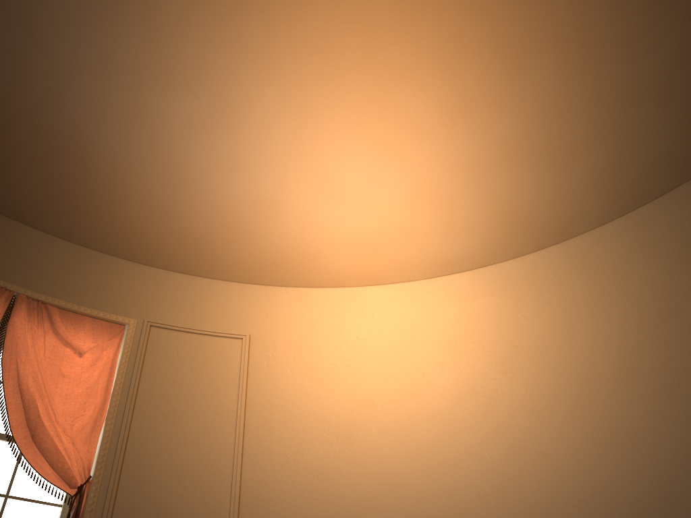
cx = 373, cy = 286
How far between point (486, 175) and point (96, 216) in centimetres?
257

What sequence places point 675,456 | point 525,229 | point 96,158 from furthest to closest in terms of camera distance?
point 525,229 → point 96,158 → point 675,456

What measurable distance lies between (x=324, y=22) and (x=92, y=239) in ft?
7.14

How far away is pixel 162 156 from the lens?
3.60 metres

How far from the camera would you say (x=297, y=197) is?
3.93 metres

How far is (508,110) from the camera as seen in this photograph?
141 inches

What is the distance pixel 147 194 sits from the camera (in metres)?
3.81

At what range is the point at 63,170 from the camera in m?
3.62

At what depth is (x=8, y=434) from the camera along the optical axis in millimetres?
3144

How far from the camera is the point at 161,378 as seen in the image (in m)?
3.76

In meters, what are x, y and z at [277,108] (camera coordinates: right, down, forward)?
(-0.55, -1.02, 3.43)

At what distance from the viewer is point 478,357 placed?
4097 millimetres

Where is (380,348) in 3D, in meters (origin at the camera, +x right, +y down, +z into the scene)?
(0.06, 0.44, 4.25)

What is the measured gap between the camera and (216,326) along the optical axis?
417 centimetres

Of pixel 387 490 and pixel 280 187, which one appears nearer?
pixel 387 490

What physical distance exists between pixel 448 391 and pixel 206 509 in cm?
166

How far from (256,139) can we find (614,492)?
2.87m

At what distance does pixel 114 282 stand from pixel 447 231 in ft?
7.61

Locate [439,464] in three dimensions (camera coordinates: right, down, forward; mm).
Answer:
(406, 1085, 3651)

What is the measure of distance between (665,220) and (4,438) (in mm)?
4293

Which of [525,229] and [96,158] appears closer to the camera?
[96,158]

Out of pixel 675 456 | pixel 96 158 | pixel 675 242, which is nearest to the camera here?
pixel 675 456

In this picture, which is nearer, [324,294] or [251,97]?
[251,97]
